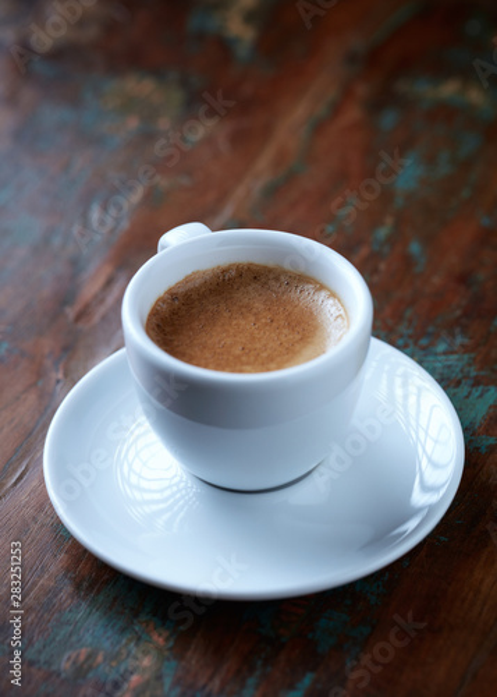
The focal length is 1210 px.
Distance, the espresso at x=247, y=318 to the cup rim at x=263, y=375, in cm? About 4.6 cm
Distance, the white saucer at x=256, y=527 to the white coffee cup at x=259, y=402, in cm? About 3.9 cm
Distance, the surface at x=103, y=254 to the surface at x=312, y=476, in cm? About 15.3 cm
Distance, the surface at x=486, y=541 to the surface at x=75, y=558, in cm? About 11.2 cm
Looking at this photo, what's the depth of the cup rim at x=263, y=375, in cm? About 30.7 cm
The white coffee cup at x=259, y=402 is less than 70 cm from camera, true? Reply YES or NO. YES
